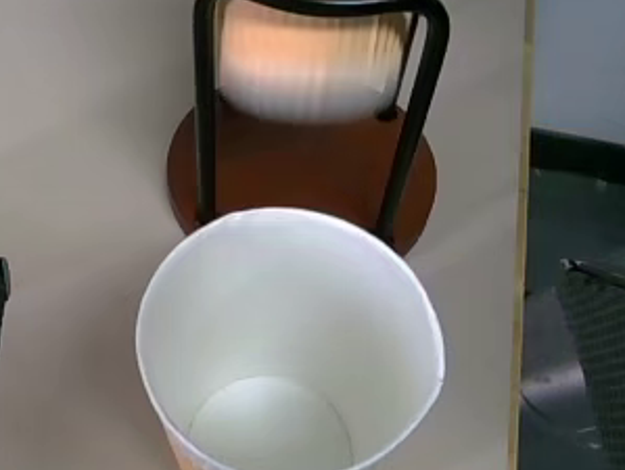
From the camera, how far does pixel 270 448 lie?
10.24 inches

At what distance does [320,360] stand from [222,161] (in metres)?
0.101

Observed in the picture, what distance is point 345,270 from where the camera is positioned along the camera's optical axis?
224 mm

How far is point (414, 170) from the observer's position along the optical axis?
0.327 m

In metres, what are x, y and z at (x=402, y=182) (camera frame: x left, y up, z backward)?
(-0.028, 0.017, -0.278)

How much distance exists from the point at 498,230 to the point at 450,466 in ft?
0.308

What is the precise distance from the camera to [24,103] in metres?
0.339

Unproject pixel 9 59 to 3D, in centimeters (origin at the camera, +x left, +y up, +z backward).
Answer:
(13.4, 7.8, -35.2)

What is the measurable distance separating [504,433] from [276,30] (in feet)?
0.484

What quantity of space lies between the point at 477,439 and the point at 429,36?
0.129 meters

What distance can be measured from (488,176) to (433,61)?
98mm

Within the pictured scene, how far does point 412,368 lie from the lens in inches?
8.40

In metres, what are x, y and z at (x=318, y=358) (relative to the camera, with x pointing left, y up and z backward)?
(-0.001, -0.038, -0.257)

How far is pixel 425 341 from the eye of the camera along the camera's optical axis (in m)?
0.206

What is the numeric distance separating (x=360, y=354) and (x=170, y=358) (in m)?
0.055

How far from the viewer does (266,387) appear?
268 mm

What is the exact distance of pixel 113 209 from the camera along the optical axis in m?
0.312

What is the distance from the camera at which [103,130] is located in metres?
0.333
